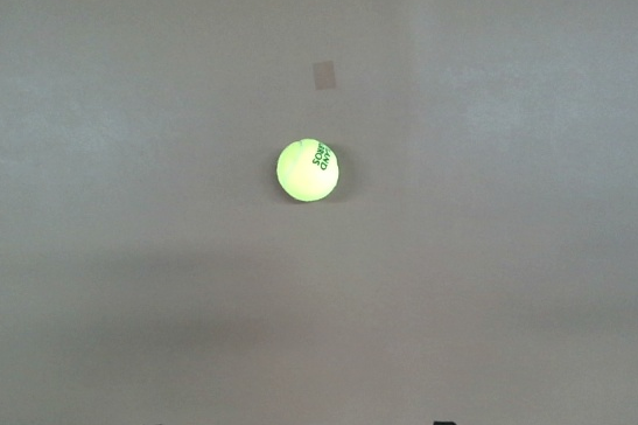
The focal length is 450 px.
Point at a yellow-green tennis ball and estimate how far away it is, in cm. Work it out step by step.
Location: (307, 164)
Edge pixels: (307, 139), (307, 201)
Span in pixels = 201 - 139 = 62 px
Physical span ≈ 6.8 cm
Depth = focal length * physical span / span in pixels = 450 * 6.8 / 62 = 49.4 cm
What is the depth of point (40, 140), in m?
0.529
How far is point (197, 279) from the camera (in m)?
0.564
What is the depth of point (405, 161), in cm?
52.5
